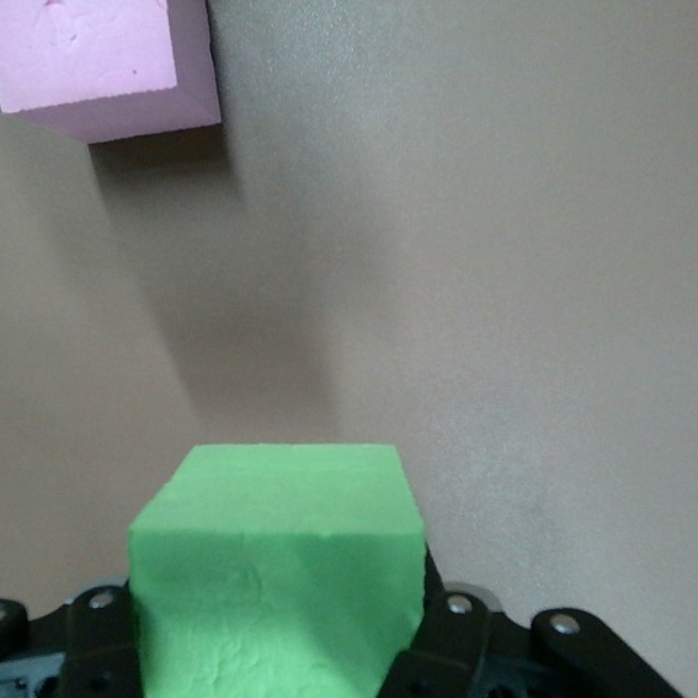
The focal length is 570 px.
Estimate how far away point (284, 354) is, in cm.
25.2
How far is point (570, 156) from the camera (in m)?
0.228
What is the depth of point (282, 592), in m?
0.107
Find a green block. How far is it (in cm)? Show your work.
Pixel: (275, 559)
Opposite edges: (131, 571), (423, 571)
Size in the image = 423 − 131 = 292 px
Physical size ≈ 5.7 cm
Depth = focal length × physical size / size in the image = 570 × 5.7 / 292 = 11.1 cm
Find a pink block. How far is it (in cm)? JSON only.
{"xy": [98, 71], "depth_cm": 18.0}
